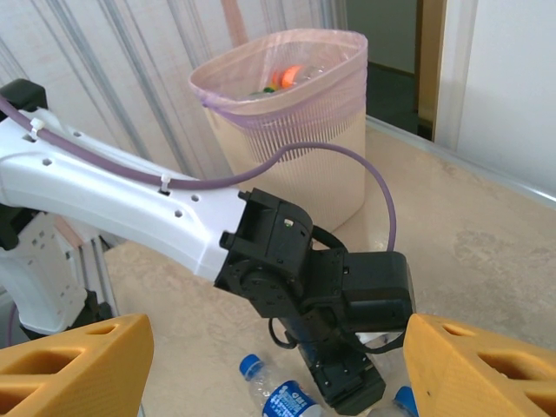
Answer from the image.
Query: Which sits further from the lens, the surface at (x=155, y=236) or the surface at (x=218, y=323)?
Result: surface at (x=218, y=323)
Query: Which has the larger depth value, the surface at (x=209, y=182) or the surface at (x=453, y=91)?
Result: surface at (x=453, y=91)
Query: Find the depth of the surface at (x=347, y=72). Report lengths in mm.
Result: 461
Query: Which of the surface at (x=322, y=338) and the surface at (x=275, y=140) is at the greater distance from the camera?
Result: surface at (x=275, y=140)
